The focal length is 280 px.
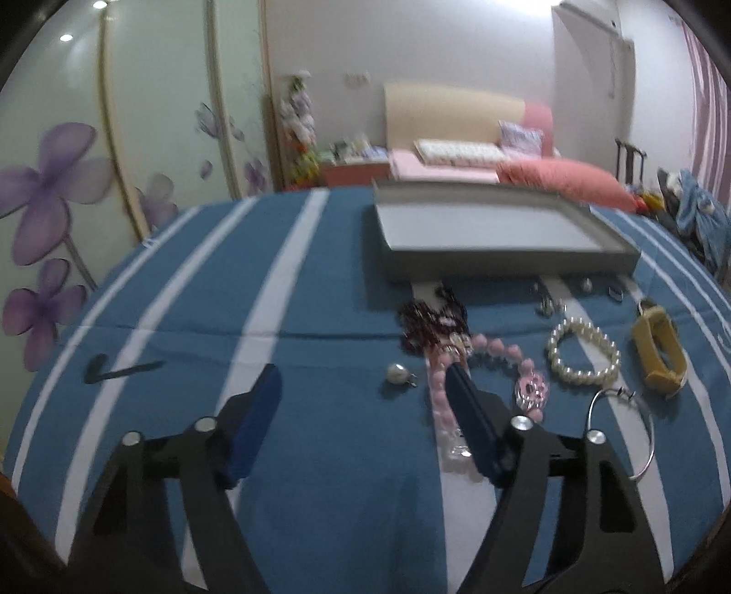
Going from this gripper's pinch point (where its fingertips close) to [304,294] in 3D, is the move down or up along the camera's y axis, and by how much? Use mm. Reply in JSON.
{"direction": "up", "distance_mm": 37}

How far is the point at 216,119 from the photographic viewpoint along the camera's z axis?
3.583 ft

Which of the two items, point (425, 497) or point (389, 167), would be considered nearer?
point (425, 497)

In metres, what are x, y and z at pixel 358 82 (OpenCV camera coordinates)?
(-0.048, -1.649, 1.687)

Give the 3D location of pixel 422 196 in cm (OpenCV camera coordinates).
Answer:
(8.3, -14.6, 38.2)

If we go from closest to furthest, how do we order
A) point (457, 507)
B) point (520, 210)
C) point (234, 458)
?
point (234, 458) → point (457, 507) → point (520, 210)

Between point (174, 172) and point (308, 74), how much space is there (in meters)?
1.39

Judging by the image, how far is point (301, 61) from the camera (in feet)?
5.09

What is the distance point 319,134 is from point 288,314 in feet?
7.23

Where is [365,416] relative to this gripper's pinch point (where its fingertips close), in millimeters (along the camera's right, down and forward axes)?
(0, 30, 14)

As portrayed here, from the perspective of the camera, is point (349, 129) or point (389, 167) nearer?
point (389, 167)

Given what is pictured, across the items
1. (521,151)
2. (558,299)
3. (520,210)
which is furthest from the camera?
(521,151)

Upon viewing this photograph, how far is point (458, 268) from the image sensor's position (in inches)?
9.14

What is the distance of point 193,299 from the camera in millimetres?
234

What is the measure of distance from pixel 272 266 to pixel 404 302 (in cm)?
13.9

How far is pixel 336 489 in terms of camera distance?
0.11 meters

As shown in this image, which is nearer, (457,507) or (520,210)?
(457,507)

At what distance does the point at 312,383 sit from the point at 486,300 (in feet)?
0.49

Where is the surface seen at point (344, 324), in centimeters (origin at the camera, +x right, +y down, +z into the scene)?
(-1.5, 1.9, 20.1)

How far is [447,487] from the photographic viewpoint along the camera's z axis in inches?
4.30

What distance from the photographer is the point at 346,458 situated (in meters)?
0.13

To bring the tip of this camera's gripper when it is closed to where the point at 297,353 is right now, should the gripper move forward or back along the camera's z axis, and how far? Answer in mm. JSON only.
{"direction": "forward", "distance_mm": 51}

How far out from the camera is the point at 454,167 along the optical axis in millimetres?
1650

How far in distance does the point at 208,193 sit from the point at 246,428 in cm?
140.0

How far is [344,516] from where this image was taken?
0.10 metres

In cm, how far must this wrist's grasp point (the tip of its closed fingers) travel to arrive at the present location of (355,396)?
3.3

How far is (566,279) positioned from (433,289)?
14.8 cm
